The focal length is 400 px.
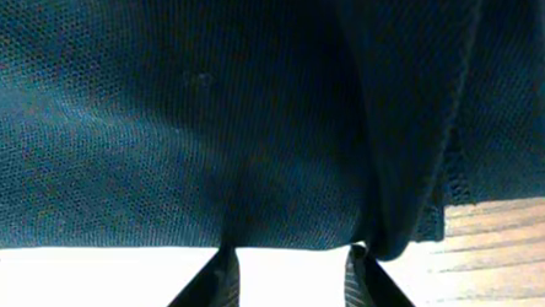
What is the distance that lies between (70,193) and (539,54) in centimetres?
11.0

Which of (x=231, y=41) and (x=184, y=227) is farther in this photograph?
(x=184, y=227)

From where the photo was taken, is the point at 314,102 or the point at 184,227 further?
the point at 184,227

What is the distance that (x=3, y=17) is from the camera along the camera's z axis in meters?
0.08

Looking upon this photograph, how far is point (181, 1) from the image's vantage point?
74mm

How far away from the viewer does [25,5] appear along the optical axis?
2.97 inches

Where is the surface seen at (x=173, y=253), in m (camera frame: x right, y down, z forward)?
(-0.028, 0.028, 0.117)

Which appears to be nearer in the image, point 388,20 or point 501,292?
point 388,20

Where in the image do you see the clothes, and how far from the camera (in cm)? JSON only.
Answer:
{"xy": [150, 71], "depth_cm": 8.2}

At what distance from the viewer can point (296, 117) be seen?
8.7cm

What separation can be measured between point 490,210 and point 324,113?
0.175 ft

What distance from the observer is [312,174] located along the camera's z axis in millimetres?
93

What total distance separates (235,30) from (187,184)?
0.04 metres

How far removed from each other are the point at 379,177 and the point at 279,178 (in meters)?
0.02

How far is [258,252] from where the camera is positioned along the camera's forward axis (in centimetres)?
11.5

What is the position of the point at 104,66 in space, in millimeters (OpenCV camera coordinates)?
(-34, -18, 81)

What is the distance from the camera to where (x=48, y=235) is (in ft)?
0.36

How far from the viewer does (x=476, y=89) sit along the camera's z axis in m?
0.08
